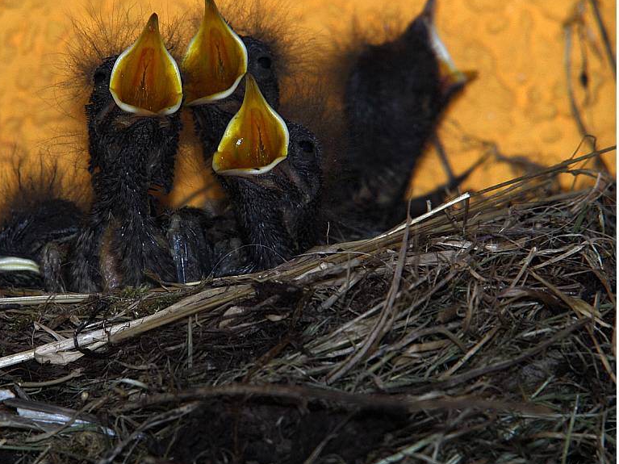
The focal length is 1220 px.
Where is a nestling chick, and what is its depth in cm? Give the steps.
Pixel: (129, 164)
Edge pixels: (117, 285), (153, 14)
Size in pixels = √((153 − 117)² + (285 − 14)²) = 273 px
Real size ≈ 4.5 cm
Distance = focal length × real size / size in pixels = 1220 × 4.5 / 273 = 20.1 cm
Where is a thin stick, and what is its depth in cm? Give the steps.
Pixel: (573, 101)
Edge pixels: (563, 27), (605, 172)
Size in pixels = √((605 − 563)² + (172 − 27)²) = 151 px
Real size ≈ 2.9 cm
Distance = focal length × real size / size in pixels = 1220 × 2.9 / 151 = 23.4 cm
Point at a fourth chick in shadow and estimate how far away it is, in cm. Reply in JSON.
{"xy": [390, 121], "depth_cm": 24.5}
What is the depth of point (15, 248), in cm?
21.3
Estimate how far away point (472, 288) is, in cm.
17.5
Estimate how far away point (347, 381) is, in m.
0.167
